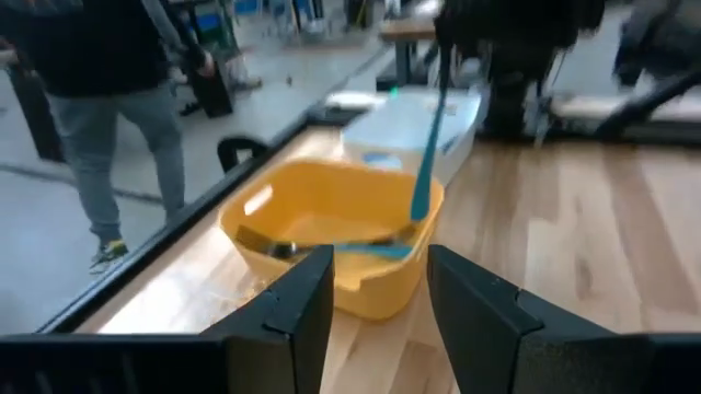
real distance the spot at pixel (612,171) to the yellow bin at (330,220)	14.9 in
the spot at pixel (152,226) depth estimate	82.6 in
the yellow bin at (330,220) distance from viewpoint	17.5 in
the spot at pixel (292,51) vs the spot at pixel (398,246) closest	The spot at pixel (398,246)
